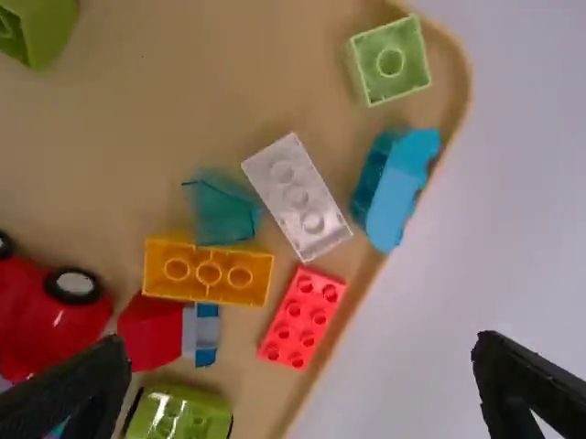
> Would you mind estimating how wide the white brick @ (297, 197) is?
1.3in
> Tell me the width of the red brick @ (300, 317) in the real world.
1.3in
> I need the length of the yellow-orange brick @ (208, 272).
2.6in
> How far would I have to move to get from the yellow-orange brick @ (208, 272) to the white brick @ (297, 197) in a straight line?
2.4in
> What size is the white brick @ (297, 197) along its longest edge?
2.6in
